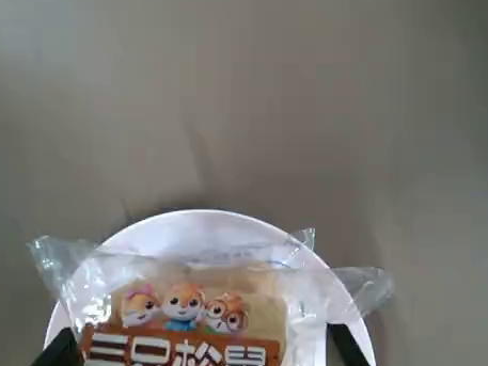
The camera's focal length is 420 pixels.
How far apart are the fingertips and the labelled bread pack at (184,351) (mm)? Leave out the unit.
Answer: 20
